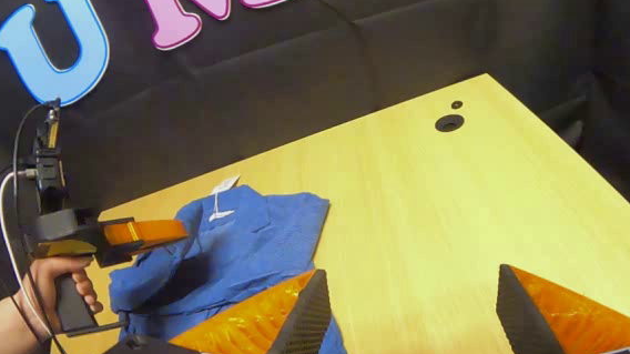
> What's the distance to pixel column 527, row 333 from the camera position in mm?
about 95 mm
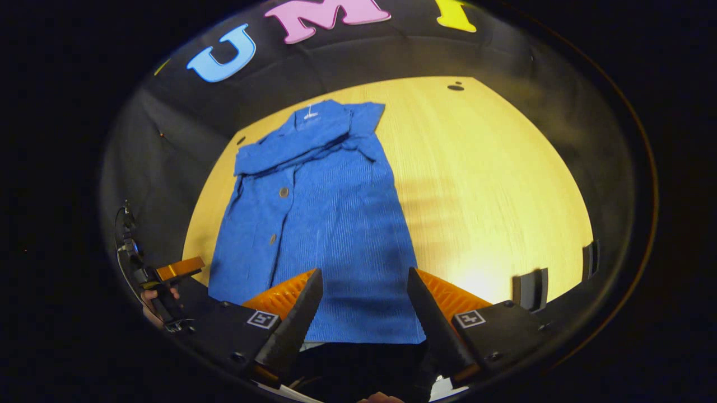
> What's the distance to pixel column 506, row 192 from the camera position in mm?
about 203 mm
